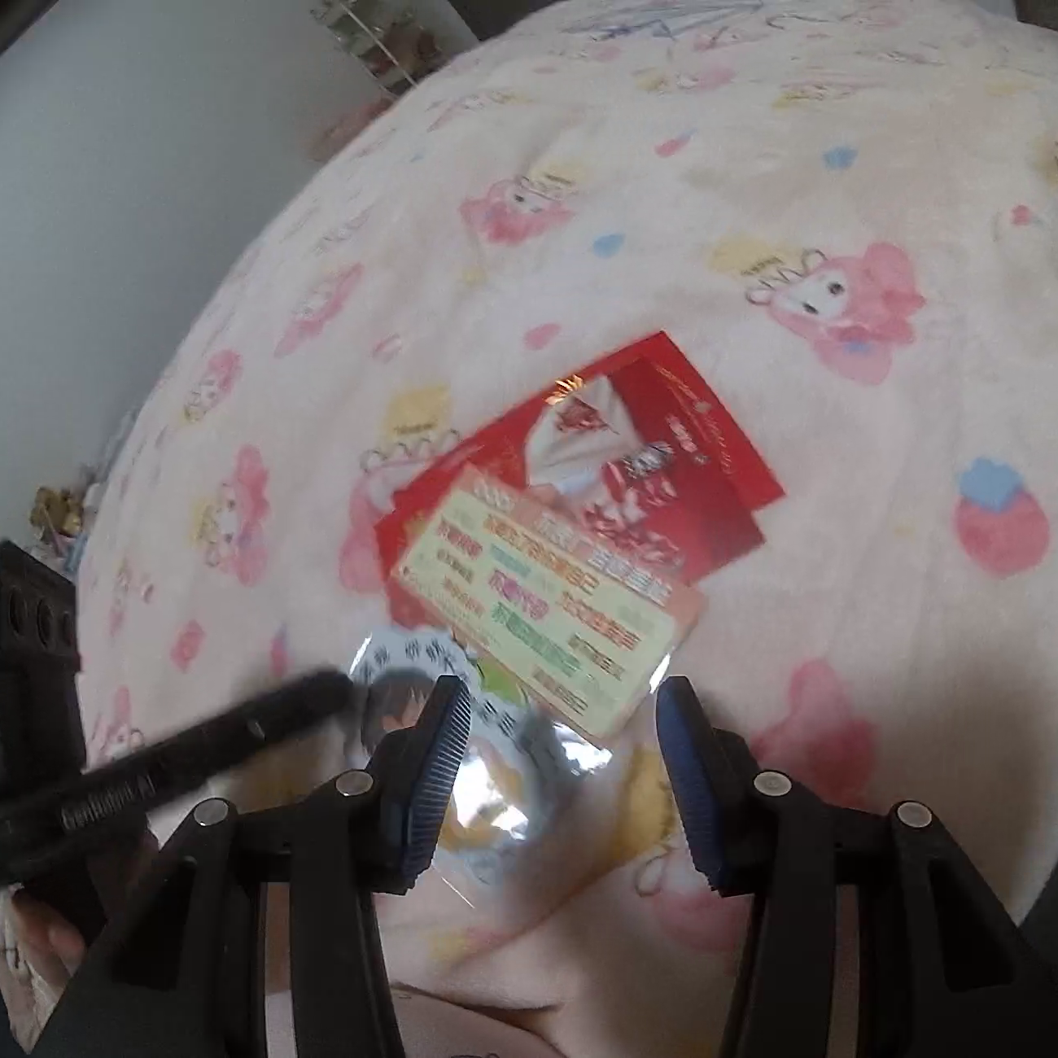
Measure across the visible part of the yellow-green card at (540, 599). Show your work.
Actual size ≈ 5.0 cm
Endpoints: (502, 664), (582, 529)
Size in pixels = sqrt((582 - 502)^2 + (664 - 529)^2) = 157 px
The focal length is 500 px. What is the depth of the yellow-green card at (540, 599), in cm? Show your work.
Distance from the camera = focal length * actual size / size in pixels = 500 * 5.0 / 157 = 15.9 cm
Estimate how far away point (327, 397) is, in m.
0.244
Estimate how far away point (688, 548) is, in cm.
14.3
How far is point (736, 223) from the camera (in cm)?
18.0
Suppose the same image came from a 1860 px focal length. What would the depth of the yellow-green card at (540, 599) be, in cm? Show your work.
Distance from the camera = focal length * actual size / size in pixels = 1860 * 5.0 / 157 = 59.2 cm
